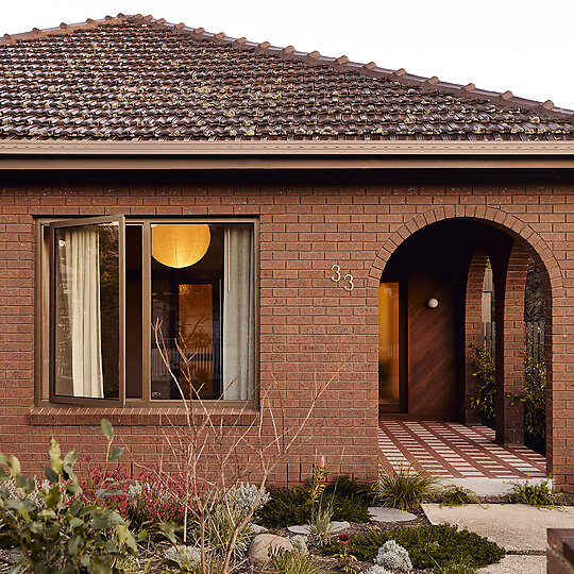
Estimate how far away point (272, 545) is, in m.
4.492
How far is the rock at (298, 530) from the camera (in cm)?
517.2
